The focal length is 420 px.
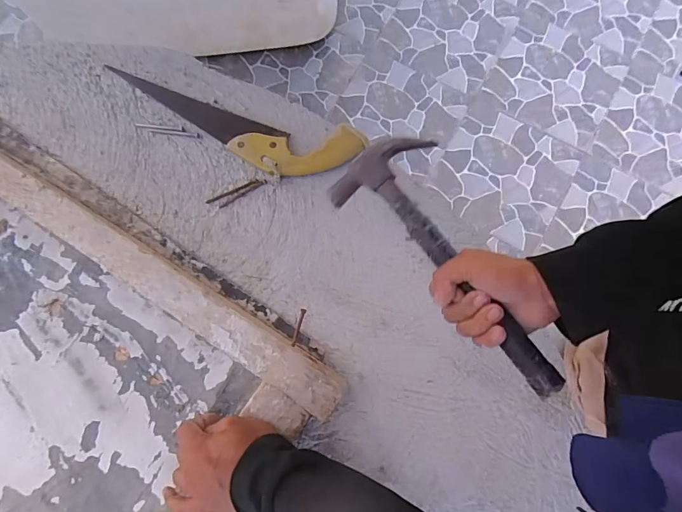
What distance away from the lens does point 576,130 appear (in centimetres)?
136.9

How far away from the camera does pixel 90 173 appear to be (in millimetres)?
584

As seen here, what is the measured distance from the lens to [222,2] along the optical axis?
3.940 ft

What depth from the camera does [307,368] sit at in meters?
0.473

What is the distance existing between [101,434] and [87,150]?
0.384 meters

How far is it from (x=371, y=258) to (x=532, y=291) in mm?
221

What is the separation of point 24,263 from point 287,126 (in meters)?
0.390

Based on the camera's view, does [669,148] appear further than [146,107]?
Yes

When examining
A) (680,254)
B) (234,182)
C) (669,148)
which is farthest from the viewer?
(669,148)

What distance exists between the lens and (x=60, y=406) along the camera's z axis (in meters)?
0.491

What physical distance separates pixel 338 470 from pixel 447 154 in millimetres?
1163

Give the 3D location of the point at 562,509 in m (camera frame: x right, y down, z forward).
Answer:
(0.259, 0.297, 0.488)

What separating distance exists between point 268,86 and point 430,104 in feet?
1.842

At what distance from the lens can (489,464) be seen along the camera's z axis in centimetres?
49.9

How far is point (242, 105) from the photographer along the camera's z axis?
60.6 centimetres

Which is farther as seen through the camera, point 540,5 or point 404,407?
point 540,5

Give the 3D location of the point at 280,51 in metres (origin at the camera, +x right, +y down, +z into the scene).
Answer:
(-0.209, -0.710, 1.448)

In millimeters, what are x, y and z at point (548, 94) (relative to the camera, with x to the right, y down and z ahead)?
(692, -539, 1390)

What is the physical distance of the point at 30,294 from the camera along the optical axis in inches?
20.73

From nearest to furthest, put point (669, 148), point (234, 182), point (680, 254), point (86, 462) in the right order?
point (680, 254) < point (86, 462) < point (234, 182) < point (669, 148)

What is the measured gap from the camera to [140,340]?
0.517m

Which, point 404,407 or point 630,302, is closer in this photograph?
point 630,302

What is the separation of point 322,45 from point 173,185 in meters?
1.104
